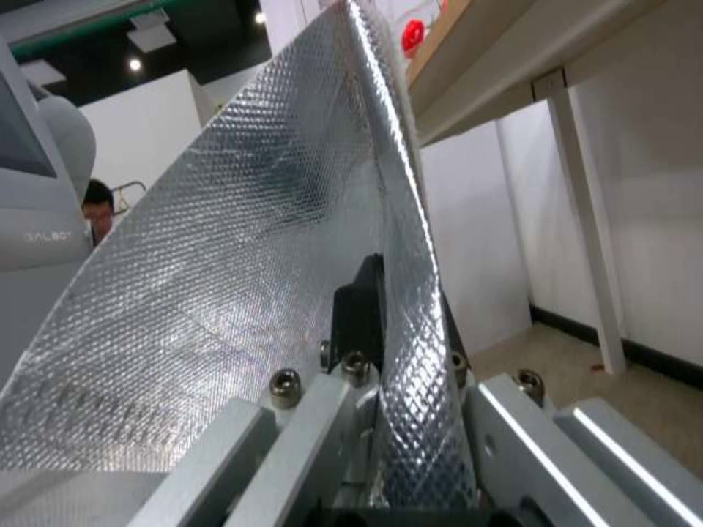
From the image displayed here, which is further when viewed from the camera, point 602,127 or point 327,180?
point 602,127

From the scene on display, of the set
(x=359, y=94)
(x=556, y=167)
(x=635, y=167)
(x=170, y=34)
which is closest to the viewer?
(x=359, y=94)

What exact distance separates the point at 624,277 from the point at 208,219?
4.039 ft

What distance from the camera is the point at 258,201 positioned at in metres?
0.169

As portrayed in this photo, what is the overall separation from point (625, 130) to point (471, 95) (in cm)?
66.8

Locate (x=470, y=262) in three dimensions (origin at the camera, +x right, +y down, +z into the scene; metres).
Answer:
(0.485, -0.010, 1.448)

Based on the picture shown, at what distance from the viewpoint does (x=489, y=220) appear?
4.733 ft

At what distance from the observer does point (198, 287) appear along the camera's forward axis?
6.58 inches

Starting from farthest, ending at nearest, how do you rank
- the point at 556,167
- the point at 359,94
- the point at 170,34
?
the point at 170,34, the point at 556,167, the point at 359,94

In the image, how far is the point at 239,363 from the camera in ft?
0.552

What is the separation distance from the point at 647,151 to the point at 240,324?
1.091 m

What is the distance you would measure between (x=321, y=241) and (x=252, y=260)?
35mm

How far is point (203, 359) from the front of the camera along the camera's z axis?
0.166 meters

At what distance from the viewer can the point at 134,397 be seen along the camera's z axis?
154mm

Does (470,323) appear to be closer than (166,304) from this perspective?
No

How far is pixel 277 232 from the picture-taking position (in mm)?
173

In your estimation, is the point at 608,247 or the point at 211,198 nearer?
the point at 211,198

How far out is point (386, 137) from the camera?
128 millimetres

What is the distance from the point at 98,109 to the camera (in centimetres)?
293.3

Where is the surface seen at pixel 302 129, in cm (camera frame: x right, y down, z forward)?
(-2.3, -4.7, 16.2)

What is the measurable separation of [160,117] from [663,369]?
3452 mm

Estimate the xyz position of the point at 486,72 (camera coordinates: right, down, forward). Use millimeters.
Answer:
(180, -194, 470)

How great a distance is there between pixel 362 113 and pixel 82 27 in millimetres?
4513
